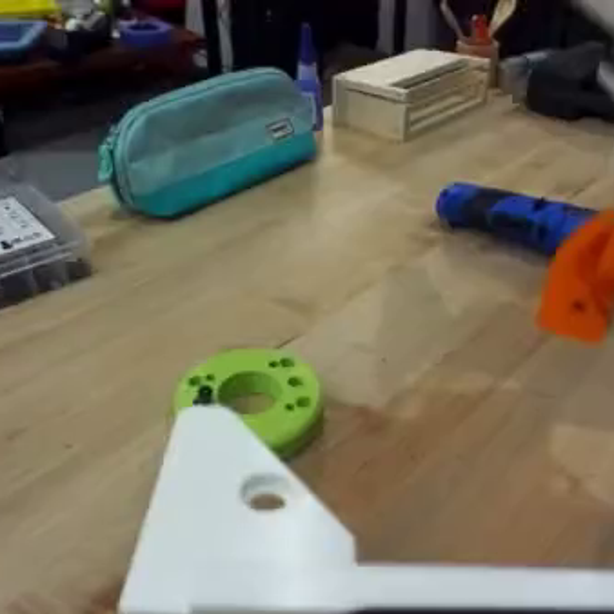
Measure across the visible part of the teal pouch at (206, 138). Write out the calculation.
True size ≈ 10.2 cm
Edge pixels: (185, 88), (230, 193)
Apparent size = √((230 − 185)² + (193 − 88)²) = 114 px
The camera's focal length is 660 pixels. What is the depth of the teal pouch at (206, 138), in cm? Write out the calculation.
Depth = focal length × true size / apparent size = 660 × 10.2 / 114 = 59.1 cm
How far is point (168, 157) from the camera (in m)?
0.602
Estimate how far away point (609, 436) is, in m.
0.402
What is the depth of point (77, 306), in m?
0.503
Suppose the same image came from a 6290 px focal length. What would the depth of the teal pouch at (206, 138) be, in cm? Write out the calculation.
Depth = focal length × true size / apparent size = 6290 × 10.2 / 114 = 562.8 cm
